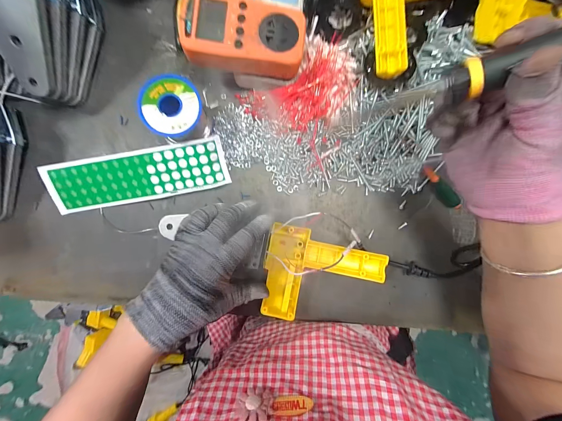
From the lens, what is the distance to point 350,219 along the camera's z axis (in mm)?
330

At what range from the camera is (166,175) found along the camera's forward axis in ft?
0.969

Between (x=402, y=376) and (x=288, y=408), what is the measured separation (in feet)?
0.394

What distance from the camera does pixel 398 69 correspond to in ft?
0.890

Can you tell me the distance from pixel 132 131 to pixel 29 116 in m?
0.119

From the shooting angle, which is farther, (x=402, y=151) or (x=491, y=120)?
(x=402, y=151)

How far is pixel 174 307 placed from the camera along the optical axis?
0.218 m

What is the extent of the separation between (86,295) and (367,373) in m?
0.357

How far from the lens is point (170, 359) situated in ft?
3.489

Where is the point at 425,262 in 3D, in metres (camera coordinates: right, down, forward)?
(0.205, 0.074, 0.337)

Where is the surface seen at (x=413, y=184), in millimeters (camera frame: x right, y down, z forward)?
(185, -37, 330)

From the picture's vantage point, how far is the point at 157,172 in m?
0.292

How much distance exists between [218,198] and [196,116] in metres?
0.107

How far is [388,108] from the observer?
1.017 ft

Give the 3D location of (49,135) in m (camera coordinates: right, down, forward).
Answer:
(-0.303, -0.099, 0.310)

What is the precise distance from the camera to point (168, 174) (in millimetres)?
295

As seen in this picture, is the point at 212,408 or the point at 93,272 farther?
the point at 93,272

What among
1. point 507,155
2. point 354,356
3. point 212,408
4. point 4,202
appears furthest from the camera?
point 4,202

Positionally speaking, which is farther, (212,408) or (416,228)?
(416,228)

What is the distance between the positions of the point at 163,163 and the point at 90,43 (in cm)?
17.3

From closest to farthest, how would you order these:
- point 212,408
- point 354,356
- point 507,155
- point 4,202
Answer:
1. point 507,155
2. point 212,408
3. point 354,356
4. point 4,202

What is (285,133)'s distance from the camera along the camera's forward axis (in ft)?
1.019

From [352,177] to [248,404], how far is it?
11.04 inches
